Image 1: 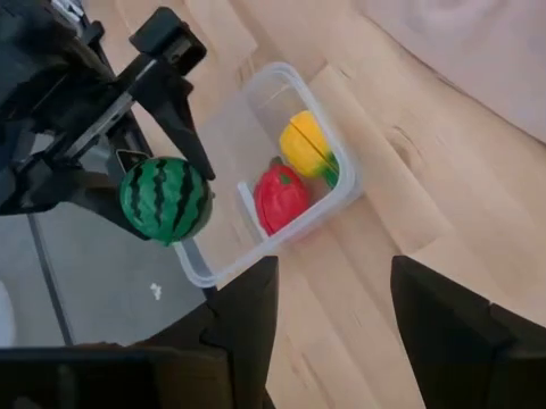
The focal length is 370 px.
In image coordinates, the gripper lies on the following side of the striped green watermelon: right.
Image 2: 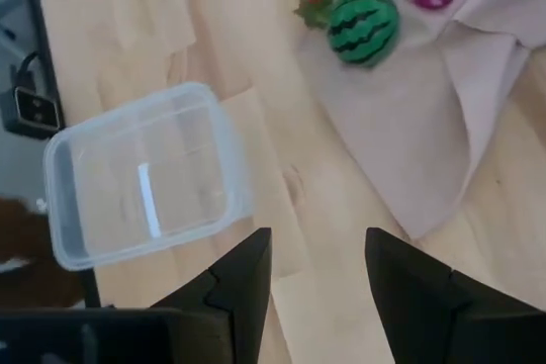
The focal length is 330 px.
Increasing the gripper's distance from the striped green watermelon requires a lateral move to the left.
